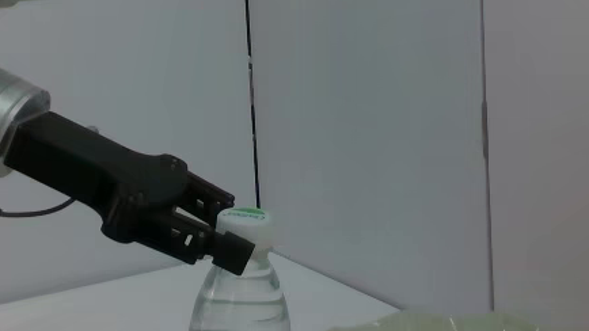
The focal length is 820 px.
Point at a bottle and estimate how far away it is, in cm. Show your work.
Location: (240, 324)
Endpoints: (196, 303), (285, 303)
Size in pixels = 285 − 196 = 89 px
Real size ≈ 5.2 cm
Distance from the camera = focal length × real size ÷ size in pixels = 820 × 5.2 ÷ 89 = 47.9 cm
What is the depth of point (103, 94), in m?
0.944
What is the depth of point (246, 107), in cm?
103.1
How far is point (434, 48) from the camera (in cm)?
73.3
